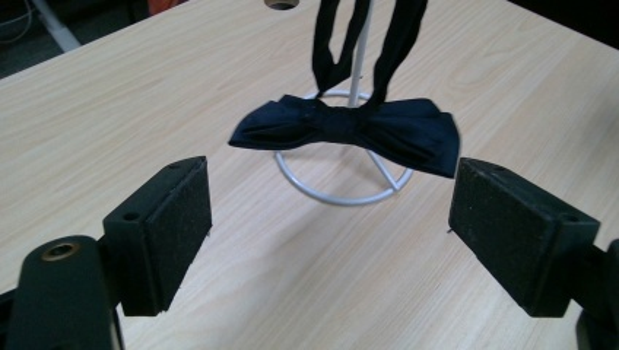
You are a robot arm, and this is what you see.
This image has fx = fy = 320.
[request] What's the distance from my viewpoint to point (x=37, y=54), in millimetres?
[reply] 1334
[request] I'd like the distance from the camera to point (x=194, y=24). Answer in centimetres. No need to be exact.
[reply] 41
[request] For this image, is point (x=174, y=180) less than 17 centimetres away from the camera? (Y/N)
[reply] Y.
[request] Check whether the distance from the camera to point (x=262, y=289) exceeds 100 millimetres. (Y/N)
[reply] Y.
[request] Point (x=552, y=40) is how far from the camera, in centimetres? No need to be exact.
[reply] 42
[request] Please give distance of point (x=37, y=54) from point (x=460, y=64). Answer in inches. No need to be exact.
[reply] 66
